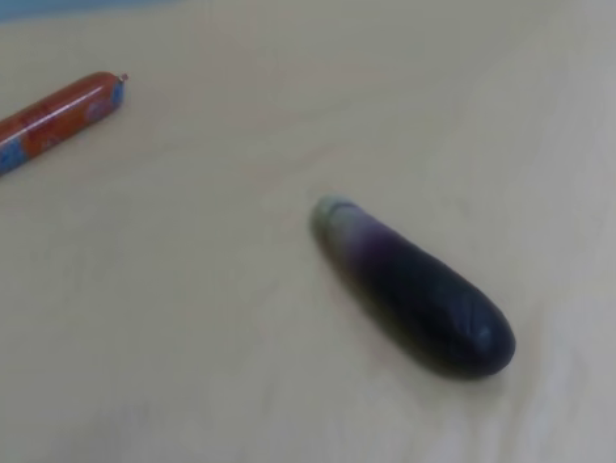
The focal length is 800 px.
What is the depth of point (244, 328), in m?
0.447
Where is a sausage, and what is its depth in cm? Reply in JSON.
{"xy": [16, 140], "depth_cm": 52.7}
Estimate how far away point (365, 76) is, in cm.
56.6
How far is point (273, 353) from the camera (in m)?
0.436
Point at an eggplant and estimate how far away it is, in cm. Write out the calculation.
Position in the image: (417, 286)
Opposite edges: (383, 321), (433, 256)
Apparent span = √((433 − 383)² + (321 − 256)²) = 82 px
Actual span ≈ 4.5 cm
Distance = focal length × actual span ÷ apparent span = 800 × 4.5 ÷ 82 = 43.9 cm
